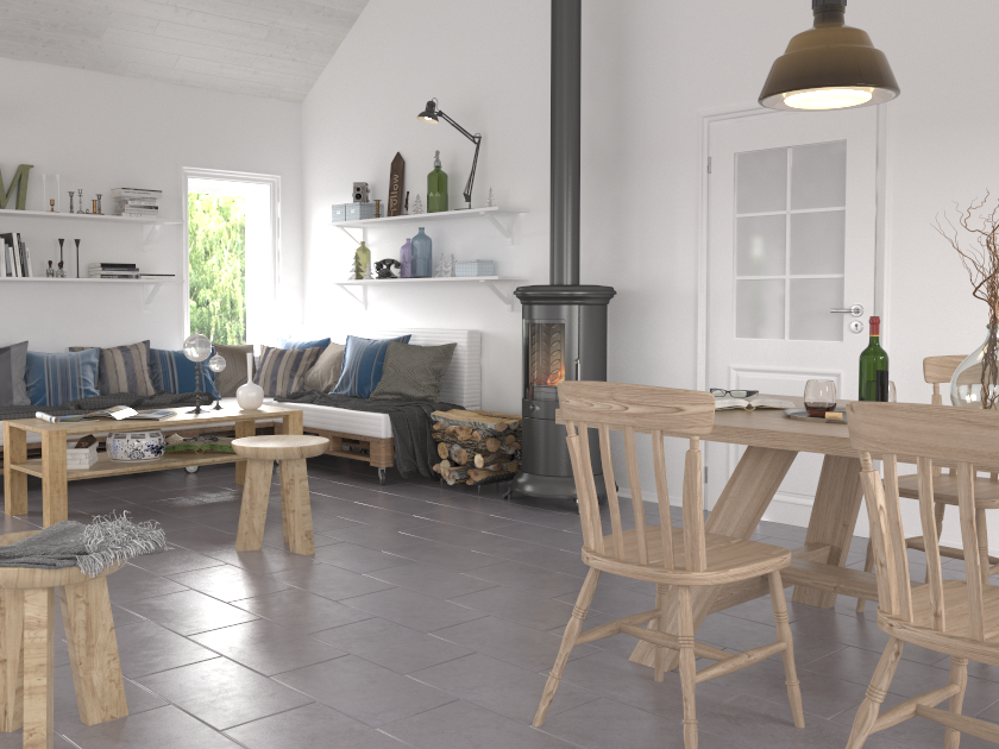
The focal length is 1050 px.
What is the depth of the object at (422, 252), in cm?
692.6
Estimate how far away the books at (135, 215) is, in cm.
714.3
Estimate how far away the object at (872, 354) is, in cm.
308.1
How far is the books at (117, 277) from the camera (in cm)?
705.4
